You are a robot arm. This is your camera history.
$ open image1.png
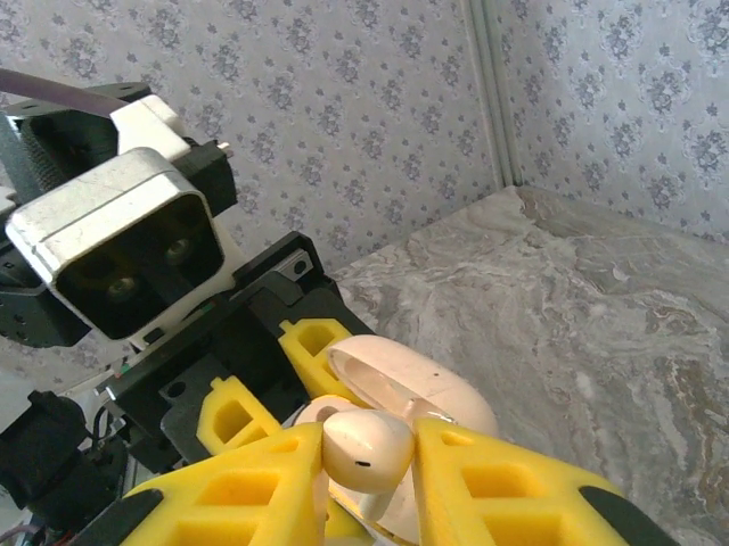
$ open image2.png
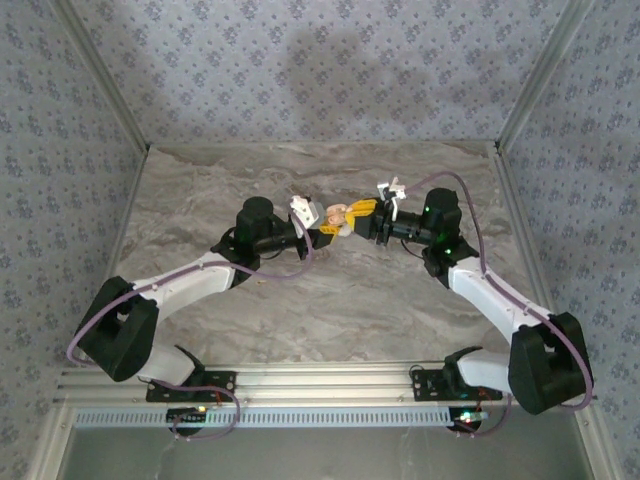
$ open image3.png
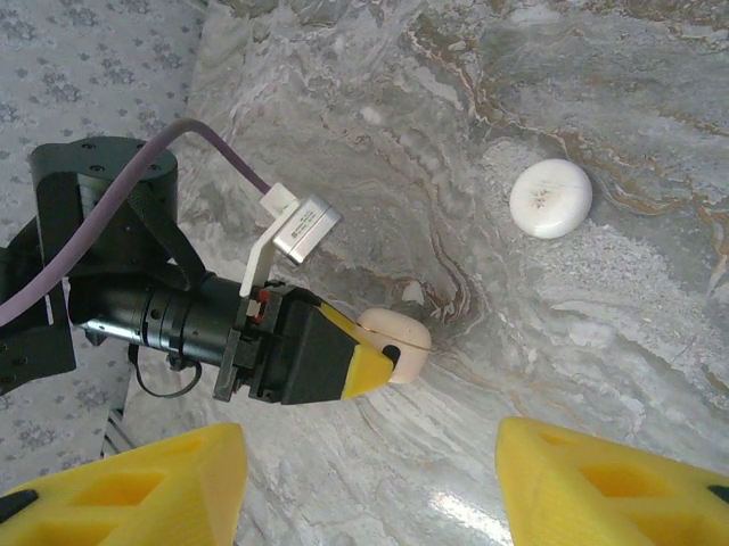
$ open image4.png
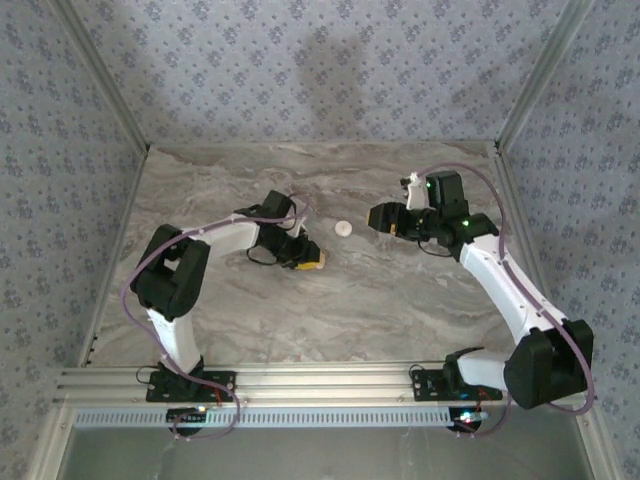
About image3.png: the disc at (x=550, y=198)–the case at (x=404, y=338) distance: 12.4 cm
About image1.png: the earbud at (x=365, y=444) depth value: 8.0 cm
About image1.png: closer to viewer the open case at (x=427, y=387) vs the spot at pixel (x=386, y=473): the spot at pixel (x=386, y=473)
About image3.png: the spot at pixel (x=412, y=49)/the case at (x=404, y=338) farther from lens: the spot at pixel (x=412, y=49)
